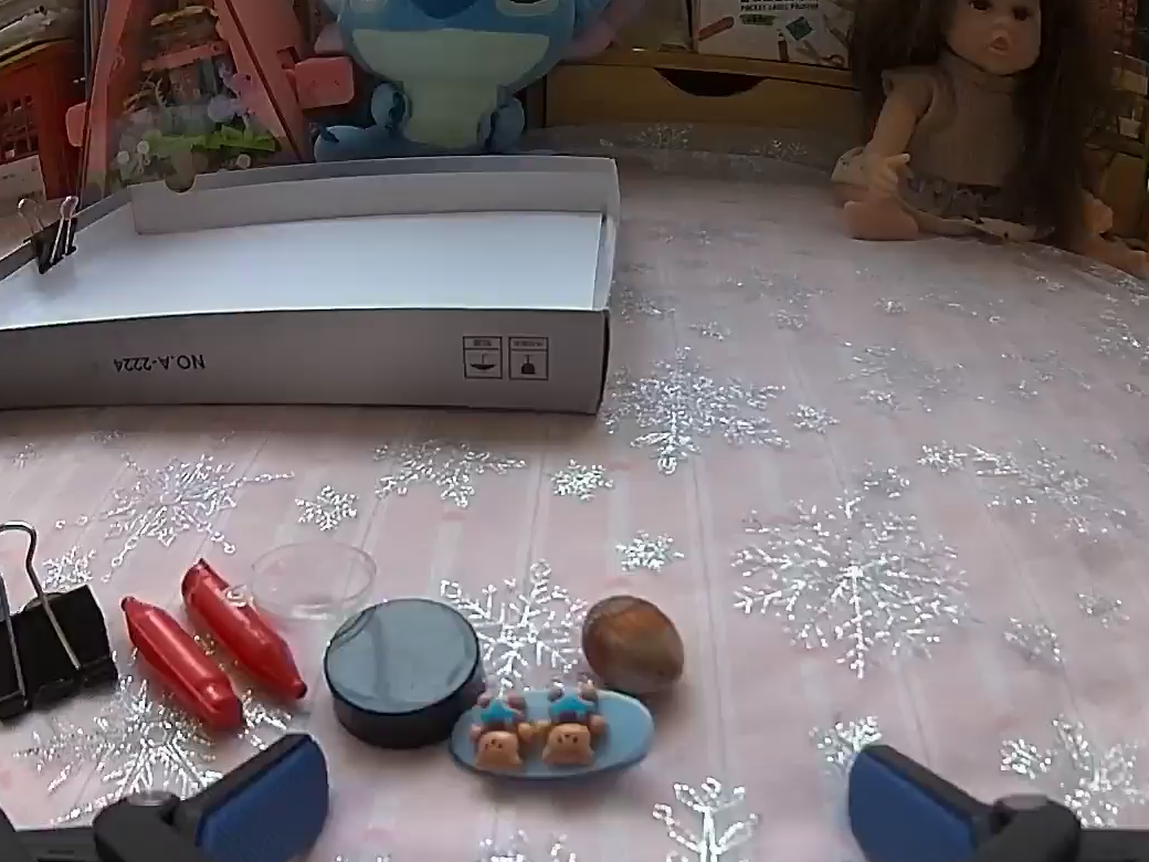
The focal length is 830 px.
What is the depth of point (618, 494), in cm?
23.0
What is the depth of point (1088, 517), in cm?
22.9
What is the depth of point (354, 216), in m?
0.430
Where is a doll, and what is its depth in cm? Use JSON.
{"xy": [981, 73], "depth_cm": 41.9}
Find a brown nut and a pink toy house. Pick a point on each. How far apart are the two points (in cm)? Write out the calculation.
Brown nut: at (633, 644), depth ~ 16.8 cm
Pink toy house: at (186, 51), depth ~ 42.3 cm
Gap in the image plane ~ 44.9 cm
Depth gap = 42.3 - 16.8 = 25.5 cm
Distance = sqrt(gap in the image plane**2 + depth gap**2) = sqrt(44.9**2 + 25.5**2) = 51.6 cm
